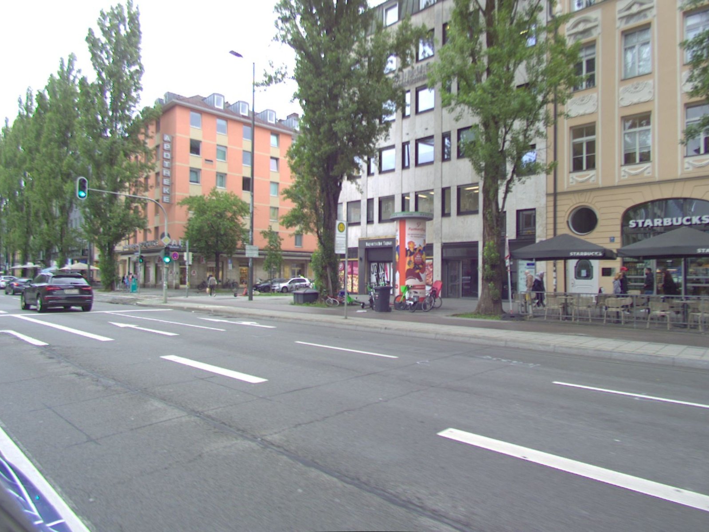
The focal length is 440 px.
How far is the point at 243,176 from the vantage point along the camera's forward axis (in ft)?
165

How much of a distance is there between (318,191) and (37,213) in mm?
55042

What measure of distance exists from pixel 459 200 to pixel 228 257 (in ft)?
85.6

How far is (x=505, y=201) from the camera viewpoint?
16.1 metres

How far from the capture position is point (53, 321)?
1484cm

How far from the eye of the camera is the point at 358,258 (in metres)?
31.4

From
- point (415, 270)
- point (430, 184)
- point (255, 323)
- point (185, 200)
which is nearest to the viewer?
point (255, 323)

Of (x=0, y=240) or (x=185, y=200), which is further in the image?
(x=0, y=240)

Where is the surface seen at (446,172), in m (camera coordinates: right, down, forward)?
(5.56, -5.52, 26.66)

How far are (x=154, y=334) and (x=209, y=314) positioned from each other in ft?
25.2

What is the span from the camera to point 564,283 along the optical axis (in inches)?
857

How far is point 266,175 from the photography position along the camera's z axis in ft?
172

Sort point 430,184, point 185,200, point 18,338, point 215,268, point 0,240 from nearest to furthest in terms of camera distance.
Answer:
point 18,338
point 430,184
point 185,200
point 215,268
point 0,240

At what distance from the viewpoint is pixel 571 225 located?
21771 mm

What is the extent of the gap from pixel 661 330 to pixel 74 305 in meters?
20.3

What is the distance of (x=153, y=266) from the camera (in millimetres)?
49231

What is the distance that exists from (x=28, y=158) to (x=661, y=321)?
70506 mm

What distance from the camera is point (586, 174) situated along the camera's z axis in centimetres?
2118

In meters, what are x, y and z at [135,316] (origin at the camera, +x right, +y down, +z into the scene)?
(-8.35, 1.88, 17.18)

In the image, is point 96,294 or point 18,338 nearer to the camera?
point 18,338

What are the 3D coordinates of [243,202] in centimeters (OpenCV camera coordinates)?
(-1137, -633, 4580)

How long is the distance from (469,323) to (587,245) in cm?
454

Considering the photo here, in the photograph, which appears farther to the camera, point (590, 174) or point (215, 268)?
point (215, 268)
